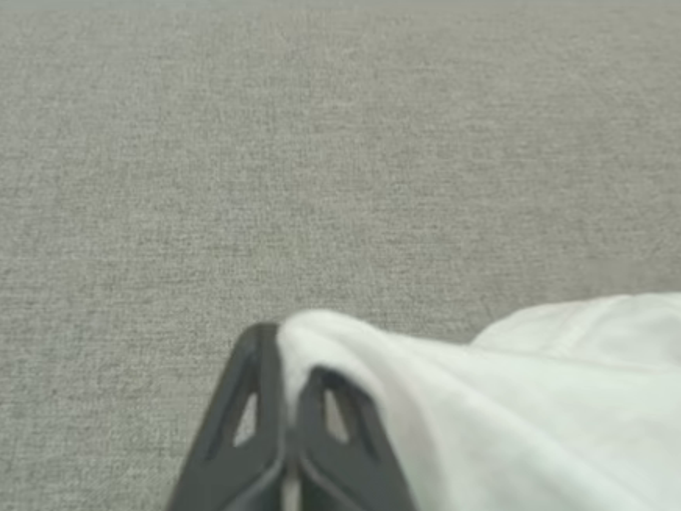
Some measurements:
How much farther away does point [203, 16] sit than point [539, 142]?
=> by 7.2 centimetres
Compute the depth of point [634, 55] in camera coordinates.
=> Somewhere near 33.7 centimetres.
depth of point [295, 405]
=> Maybe 8.6 centimetres.
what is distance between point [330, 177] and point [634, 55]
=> Around 16.1 centimetres, point to point.
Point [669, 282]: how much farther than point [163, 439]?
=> Close to 5.1 centimetres.
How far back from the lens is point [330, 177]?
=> Approximately 25.5 centimetres.
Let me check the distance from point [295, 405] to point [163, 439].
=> About 10.5 centimetres, straight-line.
